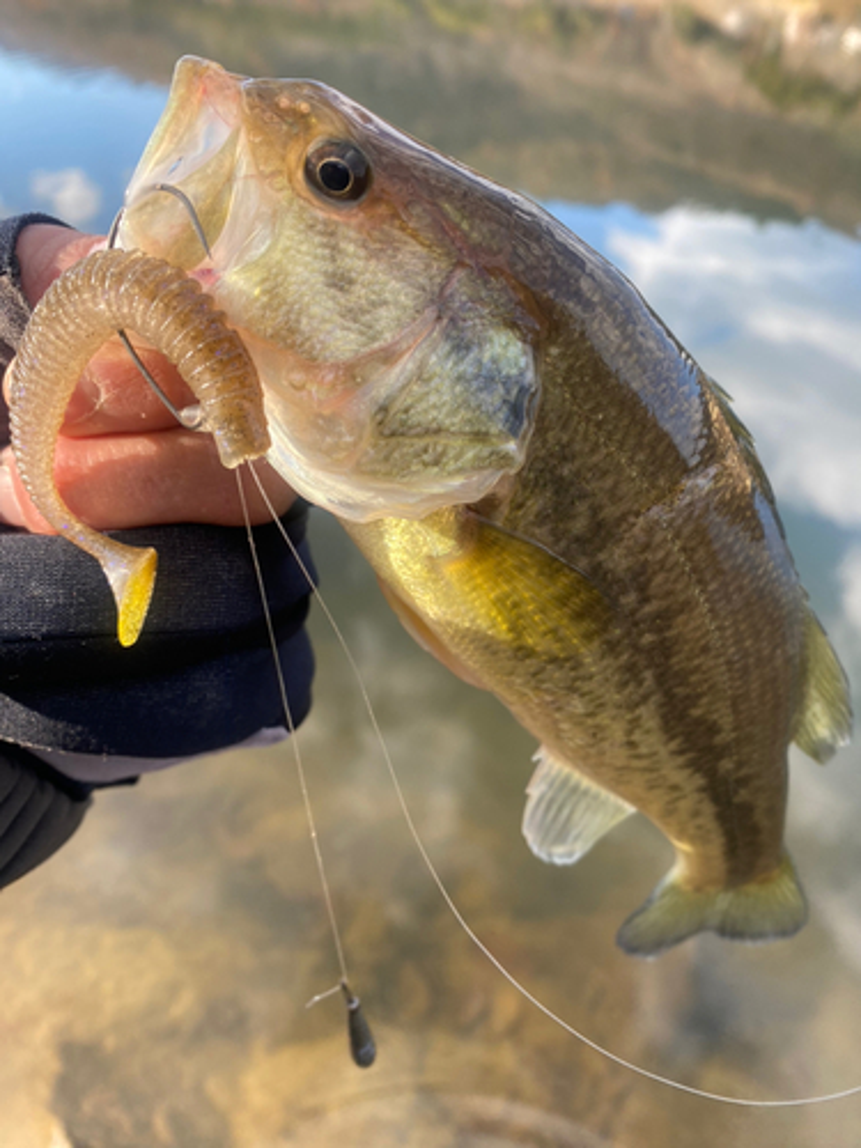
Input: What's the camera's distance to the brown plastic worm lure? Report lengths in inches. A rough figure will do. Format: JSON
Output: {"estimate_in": 6}
